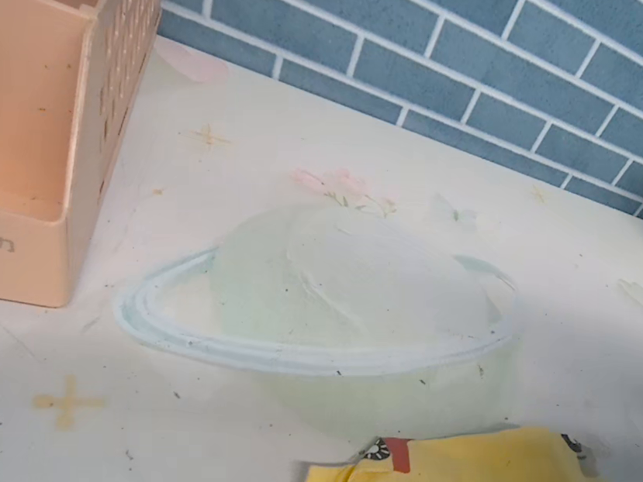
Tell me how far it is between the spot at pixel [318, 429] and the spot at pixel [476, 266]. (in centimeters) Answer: Around 20.2 cm, point to point.
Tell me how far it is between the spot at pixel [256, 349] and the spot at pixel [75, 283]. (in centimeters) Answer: Around 8.3 cm, point to point.
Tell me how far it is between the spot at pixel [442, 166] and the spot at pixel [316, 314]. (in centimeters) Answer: Around 25.3 cm, point to point.
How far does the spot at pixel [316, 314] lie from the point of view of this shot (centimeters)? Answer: That's 30.3 cm.
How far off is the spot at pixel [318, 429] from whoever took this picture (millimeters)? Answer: About 245 mm from the camera.
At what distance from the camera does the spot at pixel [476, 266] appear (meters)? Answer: Approximately 0.393 m.
